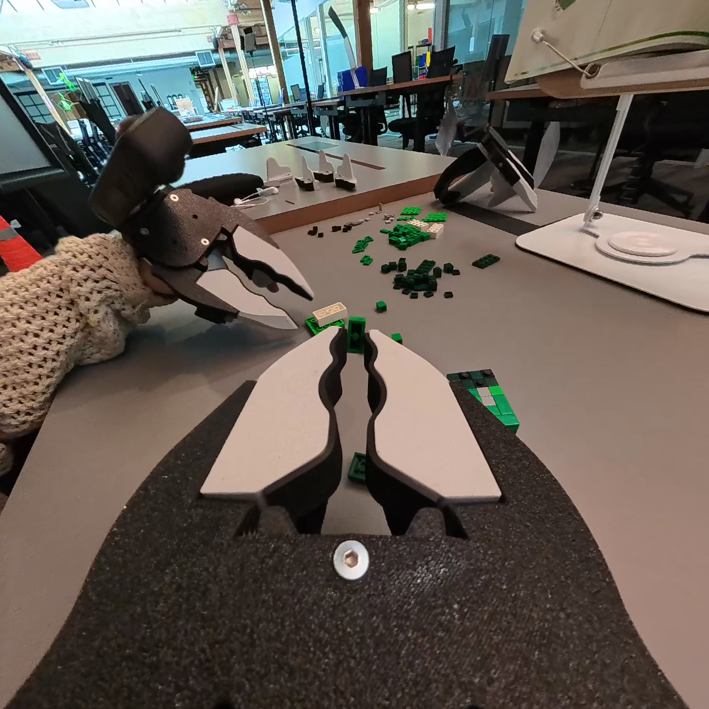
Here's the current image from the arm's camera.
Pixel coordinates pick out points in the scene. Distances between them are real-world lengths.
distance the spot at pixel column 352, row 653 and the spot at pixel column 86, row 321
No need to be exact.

About 34 cm

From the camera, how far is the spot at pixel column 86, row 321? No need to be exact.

About 27 cm

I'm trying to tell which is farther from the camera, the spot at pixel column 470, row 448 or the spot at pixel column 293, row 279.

The spot at pixel column 293, row 279

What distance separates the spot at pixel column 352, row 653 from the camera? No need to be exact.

About 4 cm

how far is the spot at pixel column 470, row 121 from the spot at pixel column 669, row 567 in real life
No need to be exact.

About 558 cm

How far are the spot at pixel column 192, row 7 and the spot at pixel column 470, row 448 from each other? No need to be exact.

About 792 cm

